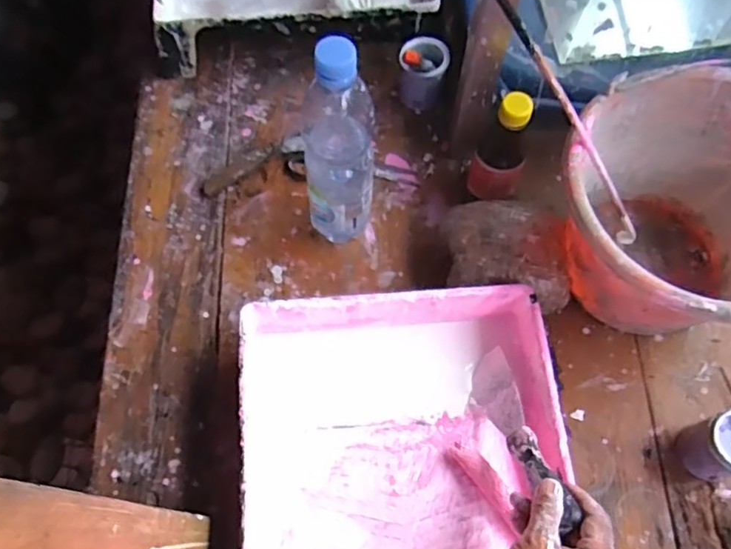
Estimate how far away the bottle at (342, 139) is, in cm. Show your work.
Edges: (339, 35), (337, 244)
Real size ≈ 19.8 cm
Apparent size = √((339 − 337)² + (244 − 35)²) = 209 px
Focal length ≈ 590 px
Depth = focal length × real size ÷ apparent size = 590 × 19.8 ÷ 209 = 55.9 cm
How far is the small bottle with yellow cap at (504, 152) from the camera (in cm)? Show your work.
Edges: (525, 93), (483, 199)
Real size ≈ 12.0 cm
Apparent size = √((525 − 483)² + (199 − 93)²) = 114 px
Depth = focal length × real size ÷ apparent size = 590 × 12.0 ÷ 114 = 62.1 cm
